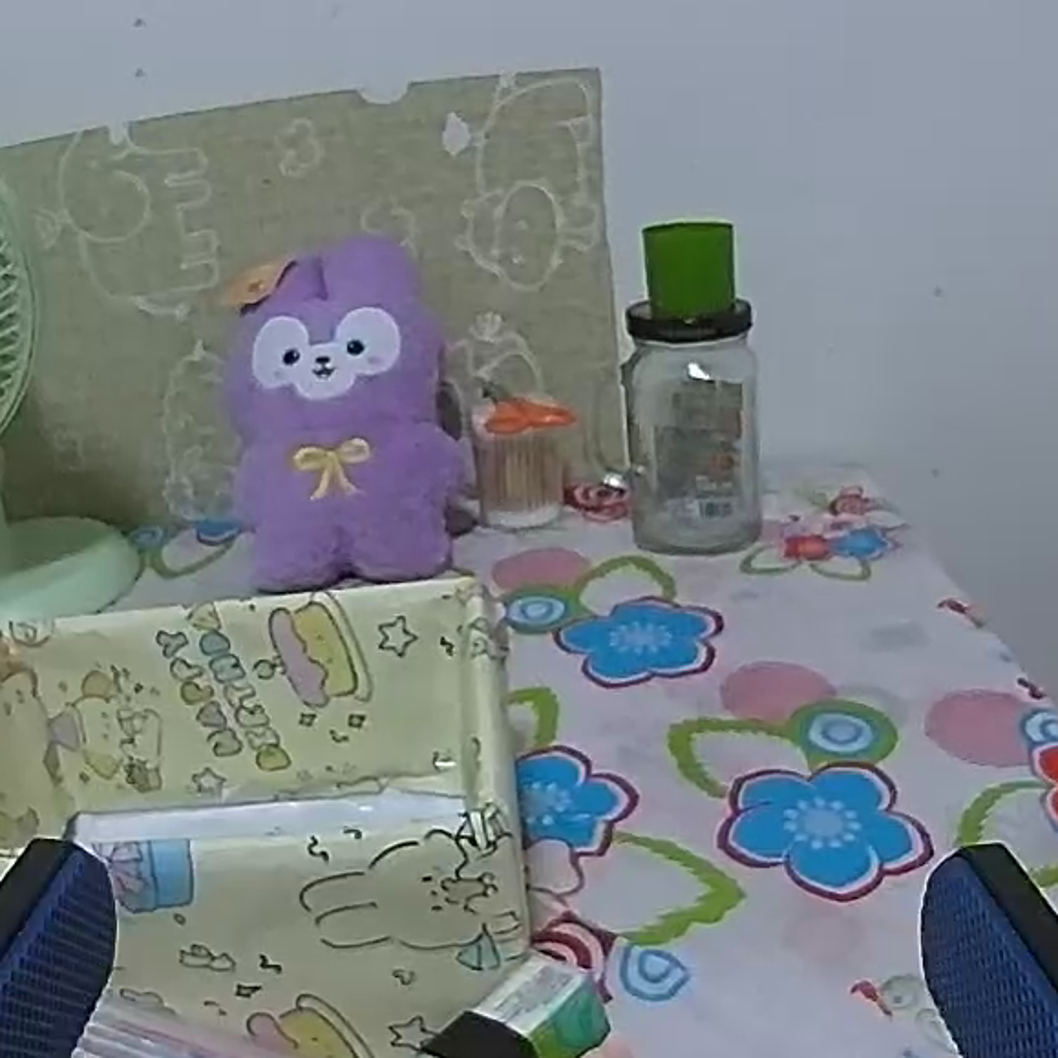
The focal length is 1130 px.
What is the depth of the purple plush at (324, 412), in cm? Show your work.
Actual size ≈ 12.2 cm
Endpoints: (235, 422), (437, 401)
Apparent size = √((437 - 235)² + (422 - 401)²) = 203 px
Distance from the camera = focal length × actual size / apparent size = 1130 × 12.2 / 203 = 67.9 cm
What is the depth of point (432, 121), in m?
0.690
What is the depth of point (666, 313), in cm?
61.1
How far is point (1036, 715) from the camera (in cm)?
46.0
